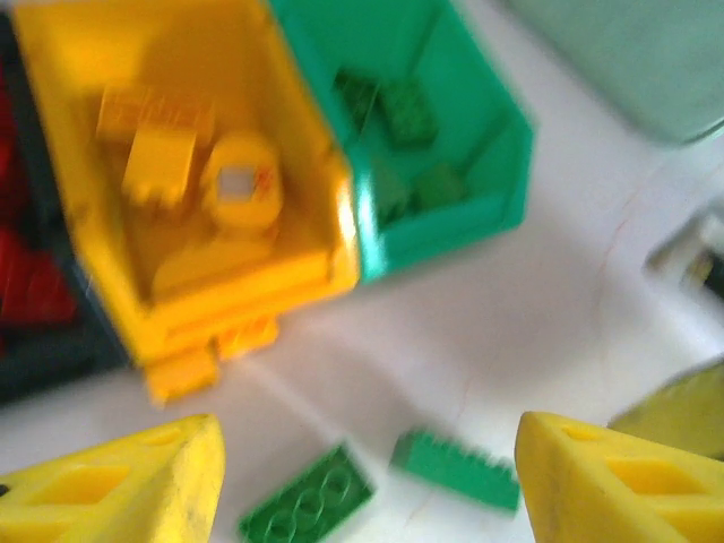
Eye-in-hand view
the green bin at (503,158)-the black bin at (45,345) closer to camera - The black bin
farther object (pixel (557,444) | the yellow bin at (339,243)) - The yellow bin at (339,243)
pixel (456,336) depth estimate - 28.6 centimetres
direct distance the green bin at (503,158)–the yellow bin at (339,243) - 12.3 centimetres
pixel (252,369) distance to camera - 25.2 centimetres
